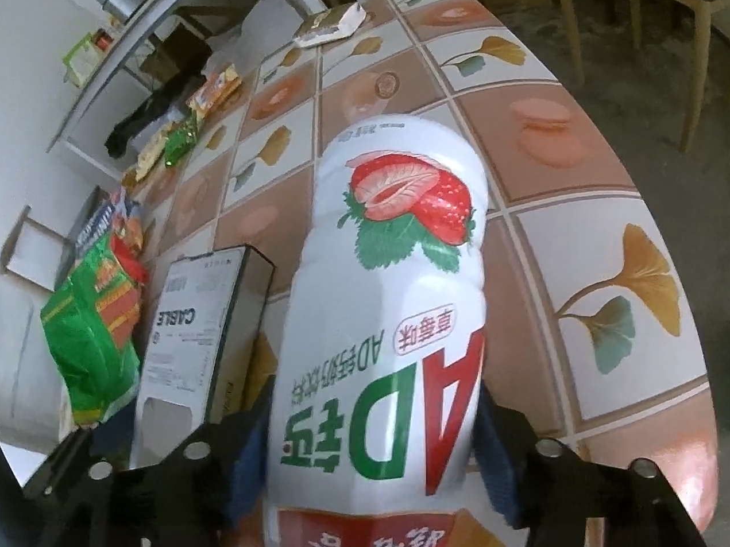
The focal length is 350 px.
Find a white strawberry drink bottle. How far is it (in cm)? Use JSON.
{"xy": [390, 329], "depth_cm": 8.4}
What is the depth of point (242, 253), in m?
0.179
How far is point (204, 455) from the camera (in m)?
0.072
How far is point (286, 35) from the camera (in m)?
1.087
